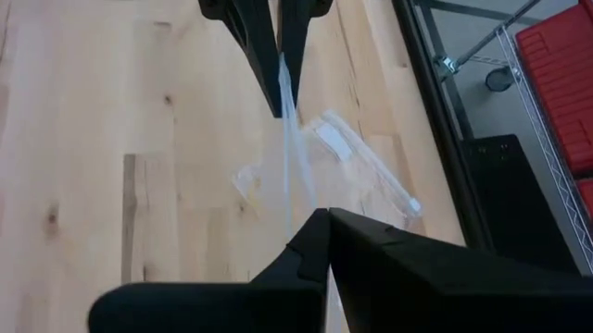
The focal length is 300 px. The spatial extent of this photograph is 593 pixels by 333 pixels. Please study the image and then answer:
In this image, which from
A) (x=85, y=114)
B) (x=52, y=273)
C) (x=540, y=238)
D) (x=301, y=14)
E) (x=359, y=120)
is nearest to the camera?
(x=301, y=14)

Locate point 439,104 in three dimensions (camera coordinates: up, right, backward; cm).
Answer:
(8.4, 18.6, -39.2)

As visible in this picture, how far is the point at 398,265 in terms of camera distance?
0.058m

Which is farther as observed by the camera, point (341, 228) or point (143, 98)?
point (143, 98)

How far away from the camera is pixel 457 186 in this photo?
364 mm

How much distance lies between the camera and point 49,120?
0.263 m

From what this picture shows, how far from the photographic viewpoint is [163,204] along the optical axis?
268 millimetres

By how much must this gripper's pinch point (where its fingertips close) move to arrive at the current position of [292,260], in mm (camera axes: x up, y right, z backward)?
(-2, -12, 42)

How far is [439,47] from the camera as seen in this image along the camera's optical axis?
1582mm

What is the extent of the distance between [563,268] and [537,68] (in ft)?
2.569

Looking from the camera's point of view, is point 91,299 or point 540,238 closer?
point 91,299

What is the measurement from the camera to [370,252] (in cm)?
6.9

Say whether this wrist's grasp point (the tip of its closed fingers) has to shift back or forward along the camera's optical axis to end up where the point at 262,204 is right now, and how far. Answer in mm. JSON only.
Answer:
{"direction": "forward", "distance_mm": 185}

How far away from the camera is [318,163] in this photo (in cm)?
32.6

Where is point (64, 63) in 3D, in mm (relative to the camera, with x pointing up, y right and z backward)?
(100, -222, -283)

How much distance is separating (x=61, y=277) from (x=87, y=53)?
209mm

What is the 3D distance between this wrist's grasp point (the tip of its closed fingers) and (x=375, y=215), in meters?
0.232

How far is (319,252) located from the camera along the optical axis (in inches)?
2.81

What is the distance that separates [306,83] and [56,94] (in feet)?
0.817

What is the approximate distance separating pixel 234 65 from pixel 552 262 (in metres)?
0.680

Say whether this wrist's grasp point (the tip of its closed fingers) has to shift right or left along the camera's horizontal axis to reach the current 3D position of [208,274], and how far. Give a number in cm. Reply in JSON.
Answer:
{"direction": "left", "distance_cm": 8.8}

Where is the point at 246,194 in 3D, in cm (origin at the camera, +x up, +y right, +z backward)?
(-2.6, -5.0, -29.3)

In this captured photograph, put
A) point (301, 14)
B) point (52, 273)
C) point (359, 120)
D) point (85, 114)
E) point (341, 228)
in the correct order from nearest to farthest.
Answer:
1. point (341, 228)
2. point (301, 14)
3. point (52, 273)
4. point (85, 114)
5. point (359, 120)

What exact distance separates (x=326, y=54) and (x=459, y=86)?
140.5 centimetres

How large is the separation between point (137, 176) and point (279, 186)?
131 millimetres

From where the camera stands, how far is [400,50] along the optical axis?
42.7cm

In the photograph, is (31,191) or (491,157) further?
(491,157)
